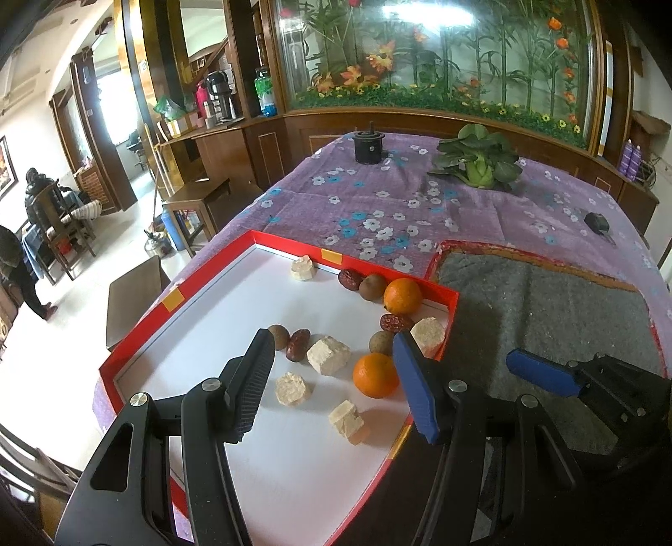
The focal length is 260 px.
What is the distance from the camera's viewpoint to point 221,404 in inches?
2.68

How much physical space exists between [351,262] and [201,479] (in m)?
0.234

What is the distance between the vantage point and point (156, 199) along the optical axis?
1.912 meters

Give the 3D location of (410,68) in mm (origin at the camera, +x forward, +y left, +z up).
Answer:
(963, -390, 1046)

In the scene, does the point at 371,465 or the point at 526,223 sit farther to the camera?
the point at 526,223

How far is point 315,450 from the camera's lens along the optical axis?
0.493 feet

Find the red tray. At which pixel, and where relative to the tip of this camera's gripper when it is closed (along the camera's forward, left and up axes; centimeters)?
[139,336], offset (8.6, 20.9, -3.2)

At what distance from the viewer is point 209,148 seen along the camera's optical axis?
4.482ft

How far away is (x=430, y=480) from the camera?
0.126 meters

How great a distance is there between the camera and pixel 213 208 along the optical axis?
1.238m

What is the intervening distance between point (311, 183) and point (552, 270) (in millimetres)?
416

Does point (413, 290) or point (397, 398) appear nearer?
point (397, 398)

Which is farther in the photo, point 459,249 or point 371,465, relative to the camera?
point 459,249

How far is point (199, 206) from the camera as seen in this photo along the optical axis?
119.0cm

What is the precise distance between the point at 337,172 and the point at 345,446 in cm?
46.3

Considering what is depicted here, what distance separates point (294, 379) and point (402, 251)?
0.198 m

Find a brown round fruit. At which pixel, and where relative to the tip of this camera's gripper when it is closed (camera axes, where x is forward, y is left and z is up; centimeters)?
(380,342), offset (6.1, -3.6, -1.8)

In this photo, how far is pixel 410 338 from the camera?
106mm

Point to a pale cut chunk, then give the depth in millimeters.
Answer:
[329, 355], 177 millimeters

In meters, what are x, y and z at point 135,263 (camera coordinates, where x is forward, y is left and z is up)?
(1.622, 1.570, 0.085)
